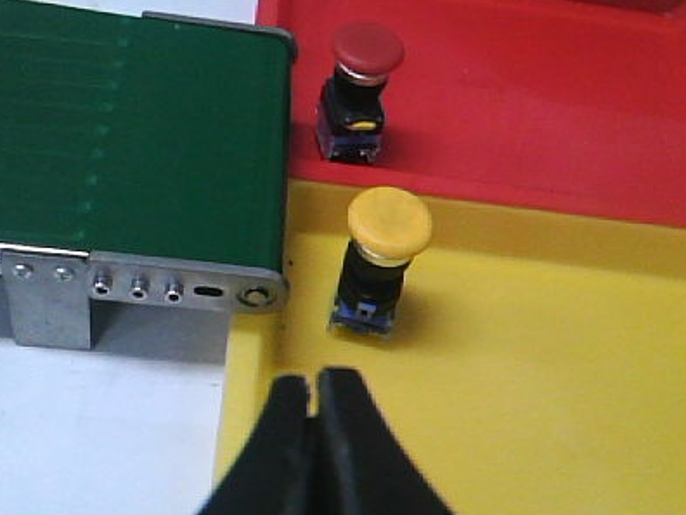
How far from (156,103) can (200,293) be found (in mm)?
98

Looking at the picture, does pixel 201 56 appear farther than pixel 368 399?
Yes

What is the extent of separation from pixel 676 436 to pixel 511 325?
0.294 feet

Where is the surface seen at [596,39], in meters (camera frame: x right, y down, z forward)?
(0.177, -0.153, 0.597)

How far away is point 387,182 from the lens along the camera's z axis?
17.23 inches

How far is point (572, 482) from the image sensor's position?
1.281ft

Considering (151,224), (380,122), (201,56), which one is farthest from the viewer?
(380,122)

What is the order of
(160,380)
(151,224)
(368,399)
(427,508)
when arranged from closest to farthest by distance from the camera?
(427,508), (368,399), (151,224), (160,380)

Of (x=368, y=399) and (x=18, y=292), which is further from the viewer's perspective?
(x=18, y=292)

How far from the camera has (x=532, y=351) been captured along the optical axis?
429 mm

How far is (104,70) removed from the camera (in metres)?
0.393

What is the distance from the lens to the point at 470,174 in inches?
19.46

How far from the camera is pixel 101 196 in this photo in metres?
0.350

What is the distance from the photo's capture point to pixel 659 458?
0.405 m

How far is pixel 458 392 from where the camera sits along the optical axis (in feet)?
1.338

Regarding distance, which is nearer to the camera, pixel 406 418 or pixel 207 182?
pixel 207 182

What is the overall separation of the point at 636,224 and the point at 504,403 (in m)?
0.122

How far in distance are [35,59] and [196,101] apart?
0.251 feet

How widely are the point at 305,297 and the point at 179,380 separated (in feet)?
0.250

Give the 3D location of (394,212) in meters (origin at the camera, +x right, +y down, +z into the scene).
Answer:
(0.022, -0.019, 0.366)

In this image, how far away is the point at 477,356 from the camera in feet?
1.383

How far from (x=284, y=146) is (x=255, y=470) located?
312mm

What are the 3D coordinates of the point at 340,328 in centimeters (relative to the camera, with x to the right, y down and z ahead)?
(-0.1, 3.4, 41.7)
